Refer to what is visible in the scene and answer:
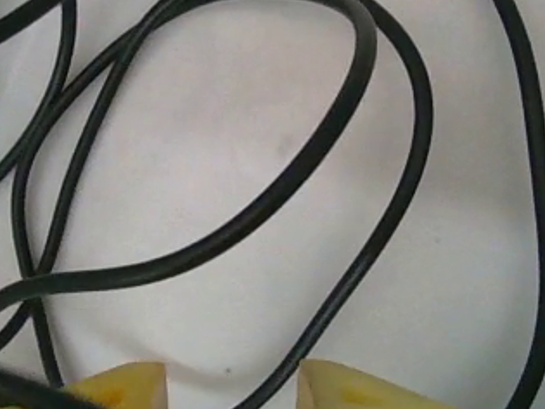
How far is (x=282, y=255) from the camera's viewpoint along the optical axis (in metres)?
0.137

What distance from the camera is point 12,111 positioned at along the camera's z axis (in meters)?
0.146

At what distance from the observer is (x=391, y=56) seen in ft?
0.422

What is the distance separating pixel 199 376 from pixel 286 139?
52mm

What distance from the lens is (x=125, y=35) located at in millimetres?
138

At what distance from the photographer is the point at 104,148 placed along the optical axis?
0.143 m

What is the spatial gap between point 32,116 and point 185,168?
0.123ft

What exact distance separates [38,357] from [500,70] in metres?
0.113

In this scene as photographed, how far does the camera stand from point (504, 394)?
0.422 ft

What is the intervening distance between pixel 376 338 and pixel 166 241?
0.046 meters

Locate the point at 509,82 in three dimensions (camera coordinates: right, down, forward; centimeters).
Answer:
(4.3, -2.2, 12.4)

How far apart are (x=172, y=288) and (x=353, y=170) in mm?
45

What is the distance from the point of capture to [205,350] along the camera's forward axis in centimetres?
14.2

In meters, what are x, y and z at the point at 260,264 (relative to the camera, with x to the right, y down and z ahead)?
(-0.003, 0.012, 0.138)

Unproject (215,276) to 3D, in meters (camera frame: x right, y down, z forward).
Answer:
(-0.012, 0.014, 0.140)

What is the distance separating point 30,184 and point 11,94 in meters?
0.020

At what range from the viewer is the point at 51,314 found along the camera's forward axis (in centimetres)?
14.9

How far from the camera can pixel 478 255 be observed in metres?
0.128
